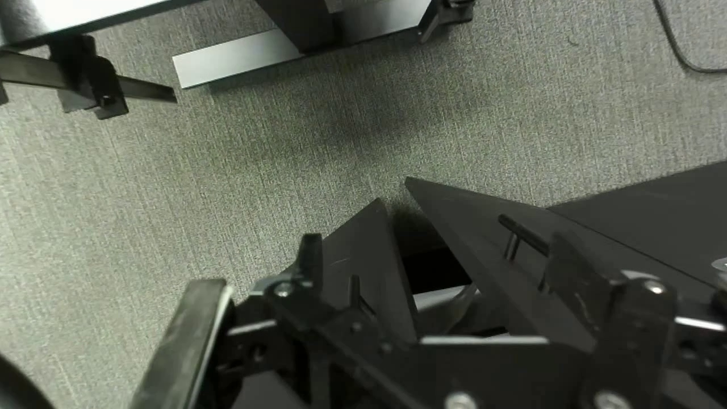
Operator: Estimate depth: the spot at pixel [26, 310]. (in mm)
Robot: 1084 millimeters
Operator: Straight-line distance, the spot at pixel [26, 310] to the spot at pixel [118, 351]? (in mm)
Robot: 253 millimeters
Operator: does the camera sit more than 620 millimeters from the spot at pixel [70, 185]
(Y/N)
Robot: Y
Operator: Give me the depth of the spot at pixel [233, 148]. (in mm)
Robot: 992 millimeters
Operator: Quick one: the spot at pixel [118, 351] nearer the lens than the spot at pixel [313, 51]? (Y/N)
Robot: N
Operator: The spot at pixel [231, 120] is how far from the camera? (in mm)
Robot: 977 millimeters
